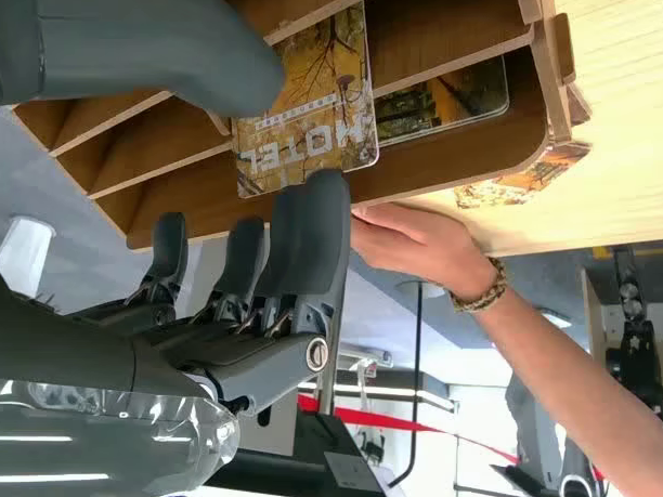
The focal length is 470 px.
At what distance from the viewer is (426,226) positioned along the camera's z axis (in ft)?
1.464

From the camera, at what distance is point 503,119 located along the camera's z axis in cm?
11.7

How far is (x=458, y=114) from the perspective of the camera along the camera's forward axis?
119 mm

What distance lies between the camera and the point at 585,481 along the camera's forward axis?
2147mm

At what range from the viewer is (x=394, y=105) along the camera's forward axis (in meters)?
0.129

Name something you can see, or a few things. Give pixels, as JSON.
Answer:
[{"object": "patterned card printed HOTEL", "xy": [313, 95]}]

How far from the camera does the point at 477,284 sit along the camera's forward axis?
1.490 feet

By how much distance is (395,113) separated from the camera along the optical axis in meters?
0.129

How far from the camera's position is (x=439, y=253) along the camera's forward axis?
1.469 feet
